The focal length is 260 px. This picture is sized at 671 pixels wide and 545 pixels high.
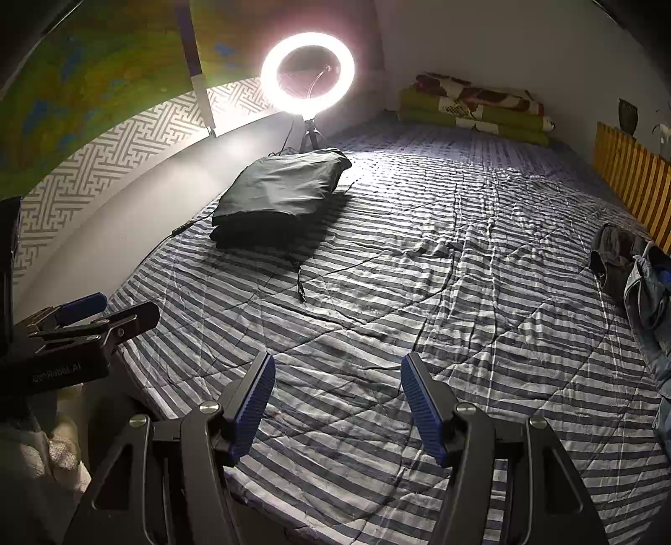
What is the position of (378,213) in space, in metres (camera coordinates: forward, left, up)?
(0.503, -0.087, 0.153)

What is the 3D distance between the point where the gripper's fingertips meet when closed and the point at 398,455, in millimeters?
156

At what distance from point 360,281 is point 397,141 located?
33.21 inches

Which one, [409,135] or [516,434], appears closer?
[516,434]

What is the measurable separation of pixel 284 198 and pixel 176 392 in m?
0.377

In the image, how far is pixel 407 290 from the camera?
0.349 metres

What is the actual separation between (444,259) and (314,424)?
30.1 cm

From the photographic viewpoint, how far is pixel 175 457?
6.1 centimetres

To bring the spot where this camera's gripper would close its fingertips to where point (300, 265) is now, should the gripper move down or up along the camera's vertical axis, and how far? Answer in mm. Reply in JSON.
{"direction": "up", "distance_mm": 75}

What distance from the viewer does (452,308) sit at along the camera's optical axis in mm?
313

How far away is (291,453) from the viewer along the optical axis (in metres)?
0.222

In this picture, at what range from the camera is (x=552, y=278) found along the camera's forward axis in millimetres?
309

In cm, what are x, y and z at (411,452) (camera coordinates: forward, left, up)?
(20.5, -7.3, -15.7)

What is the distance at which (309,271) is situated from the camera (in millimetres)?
406

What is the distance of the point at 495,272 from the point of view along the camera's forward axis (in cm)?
33.7

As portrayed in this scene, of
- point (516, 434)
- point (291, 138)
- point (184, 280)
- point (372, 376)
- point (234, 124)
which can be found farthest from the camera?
point (291, 138)

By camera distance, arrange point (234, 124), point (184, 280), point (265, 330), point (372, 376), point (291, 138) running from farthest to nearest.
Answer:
point (291, 138), point (234, 124), point (184, 280), point (265, 330), point (372, 376)

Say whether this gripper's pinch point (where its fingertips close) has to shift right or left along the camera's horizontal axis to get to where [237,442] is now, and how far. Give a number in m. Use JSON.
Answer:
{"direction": "left", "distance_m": 0.034}

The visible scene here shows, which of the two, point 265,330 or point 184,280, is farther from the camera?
point 184,280

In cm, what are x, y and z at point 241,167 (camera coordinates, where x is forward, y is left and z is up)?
(78.3, 32.3, 42.0)

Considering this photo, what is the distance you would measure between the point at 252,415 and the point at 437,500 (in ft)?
0.677

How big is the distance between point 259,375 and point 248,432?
2.8 cm

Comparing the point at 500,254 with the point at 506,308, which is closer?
the point at 506,308

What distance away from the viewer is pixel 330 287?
1.234ft

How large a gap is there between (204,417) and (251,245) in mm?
453

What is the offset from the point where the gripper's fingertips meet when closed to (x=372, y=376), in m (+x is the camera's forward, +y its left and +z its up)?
(0.141, -0.039, -0.060)

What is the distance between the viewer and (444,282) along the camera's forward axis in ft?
1.135
